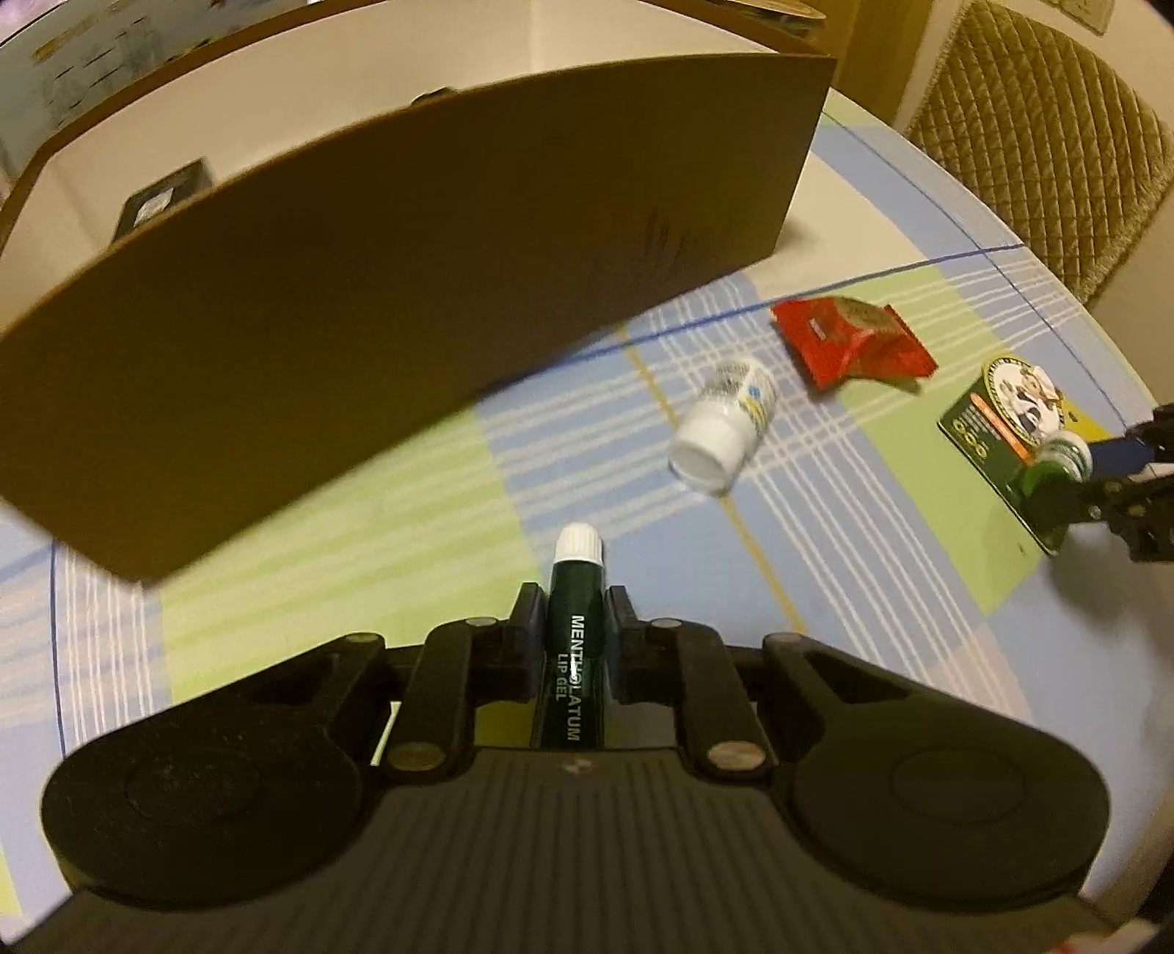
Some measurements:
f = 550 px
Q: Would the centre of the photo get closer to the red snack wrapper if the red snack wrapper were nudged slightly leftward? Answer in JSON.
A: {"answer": "yes"}
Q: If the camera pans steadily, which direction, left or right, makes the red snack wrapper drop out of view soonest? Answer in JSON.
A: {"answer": "left"}
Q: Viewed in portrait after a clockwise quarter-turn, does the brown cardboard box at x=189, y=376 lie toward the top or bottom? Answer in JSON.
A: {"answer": "top"}
